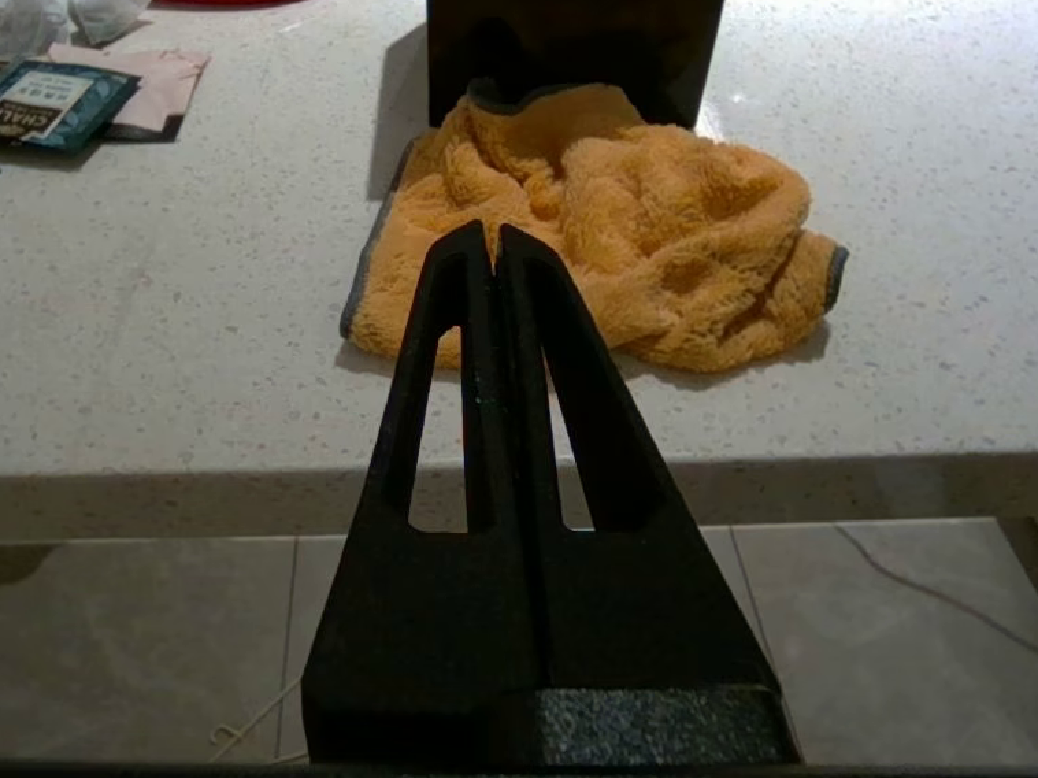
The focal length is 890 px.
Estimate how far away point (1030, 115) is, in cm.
44.7
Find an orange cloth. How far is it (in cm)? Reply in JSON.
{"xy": [618, 215], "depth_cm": 35.4}
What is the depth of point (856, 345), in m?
0.330
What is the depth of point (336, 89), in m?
0.479
